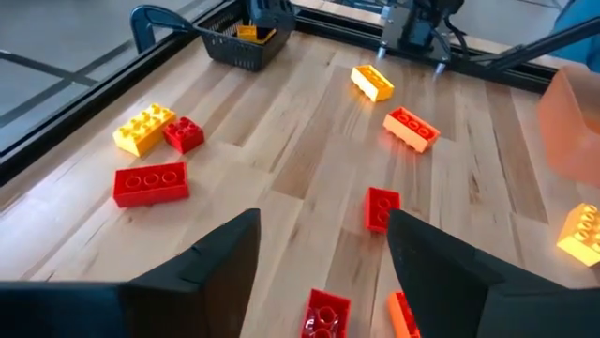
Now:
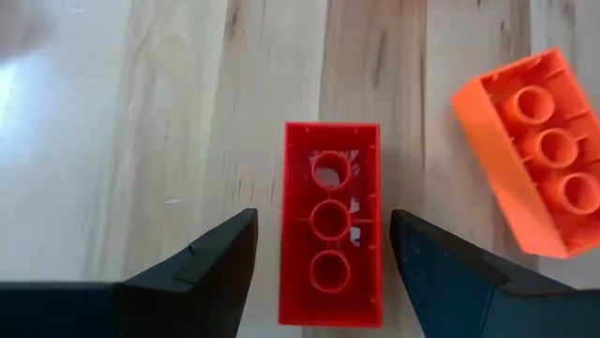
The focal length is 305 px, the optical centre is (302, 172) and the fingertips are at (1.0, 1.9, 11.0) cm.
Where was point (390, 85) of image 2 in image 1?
[360, 285]
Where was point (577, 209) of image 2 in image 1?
out of view
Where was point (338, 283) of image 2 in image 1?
out of view
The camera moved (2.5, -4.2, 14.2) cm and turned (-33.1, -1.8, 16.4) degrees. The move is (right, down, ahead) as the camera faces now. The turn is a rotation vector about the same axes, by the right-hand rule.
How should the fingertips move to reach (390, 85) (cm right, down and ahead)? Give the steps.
Match in image 1: (360, 285)
Lens distortion: small, but the shift is too small to rely on once the turn is undone
Depth by eye ≈ 12.8 cm
Right of the camera = (x − centre x) × depth / focal length = (390 − 302) × 12.8 / 305 = 3.7 cm
Down from the camera = (y − centre y) × depth / focal length = (85 − 172) × 12.8 / 305 = -3.7 cm
Offset = (right, down, depth) − fingertips = (3.7, -3.7, 12.8) − (1.0, 1.9, 11.0) = (2.7, -5.6, 1.8) cm
Is that point where the fingertips would close? no
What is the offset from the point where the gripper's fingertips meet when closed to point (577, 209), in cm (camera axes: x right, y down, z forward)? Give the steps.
Match in image 1: out of view, so can't triangulate
Depth by eye ≈ 9.5 cm
Right of the camera ≈ 8.7 cm
Down from the camera ≈ 1.2 cm
Offset = (right, down, depth) − fingertips = (8.7, 1.2, 9.5) − (1.0, 1.9, 11.0) = (7.7, -0.7, -1.5) cm
Is that point where the fingertips would close? no
